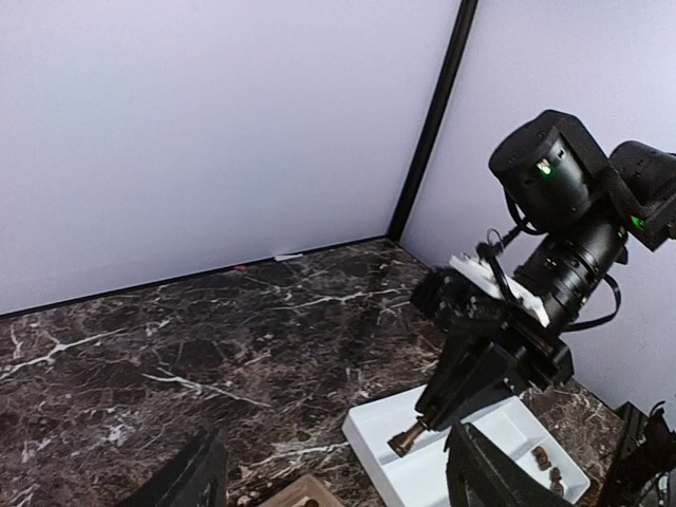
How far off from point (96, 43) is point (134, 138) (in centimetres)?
14.8

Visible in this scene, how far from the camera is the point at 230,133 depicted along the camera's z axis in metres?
0.538

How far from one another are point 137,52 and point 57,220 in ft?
0.850

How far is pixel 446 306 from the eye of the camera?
0.549 feet

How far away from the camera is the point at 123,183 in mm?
463

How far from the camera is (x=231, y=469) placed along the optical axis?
33.6 centimetres

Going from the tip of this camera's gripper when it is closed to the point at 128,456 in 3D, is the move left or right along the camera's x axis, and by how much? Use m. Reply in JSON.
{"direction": "left", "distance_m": 0.219}

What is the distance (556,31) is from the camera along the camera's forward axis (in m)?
0.550

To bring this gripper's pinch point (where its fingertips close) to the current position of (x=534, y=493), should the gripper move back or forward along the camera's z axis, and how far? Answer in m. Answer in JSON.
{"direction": "back", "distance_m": 0.039}

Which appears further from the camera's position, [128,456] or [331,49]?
[331,49]

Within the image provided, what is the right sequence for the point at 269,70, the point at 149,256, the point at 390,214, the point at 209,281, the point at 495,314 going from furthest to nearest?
the point at 390,214 → the point at 209,281 → the point at 149,256 → the point at 269,70 → the point at 495,314

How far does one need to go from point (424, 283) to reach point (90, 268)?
52.8 cm

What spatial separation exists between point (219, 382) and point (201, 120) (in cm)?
37.3

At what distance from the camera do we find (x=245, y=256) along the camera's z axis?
695 mm

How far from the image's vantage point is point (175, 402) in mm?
388

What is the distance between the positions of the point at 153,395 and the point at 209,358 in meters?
0.098

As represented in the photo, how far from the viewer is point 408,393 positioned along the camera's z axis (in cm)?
44.6

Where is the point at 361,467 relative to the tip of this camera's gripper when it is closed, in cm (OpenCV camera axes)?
(3.6, 19.4, 28.1)

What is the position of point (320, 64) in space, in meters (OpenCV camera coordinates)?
(-0.015, -0.326, 0.565)

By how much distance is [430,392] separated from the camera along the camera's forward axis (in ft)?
0.782

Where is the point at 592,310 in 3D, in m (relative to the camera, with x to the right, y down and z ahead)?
(0.543, 0.114, 0.607)

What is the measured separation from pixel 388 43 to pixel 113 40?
1.630ft

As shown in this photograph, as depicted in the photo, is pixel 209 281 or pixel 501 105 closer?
pixel 209 281

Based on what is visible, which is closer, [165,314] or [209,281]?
[165,314]

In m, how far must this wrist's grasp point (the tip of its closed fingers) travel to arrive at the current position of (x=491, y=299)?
0.115

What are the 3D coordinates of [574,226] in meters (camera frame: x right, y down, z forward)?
(0.174, -0.020, 0.216)

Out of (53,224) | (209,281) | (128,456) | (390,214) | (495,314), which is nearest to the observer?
(495,314)
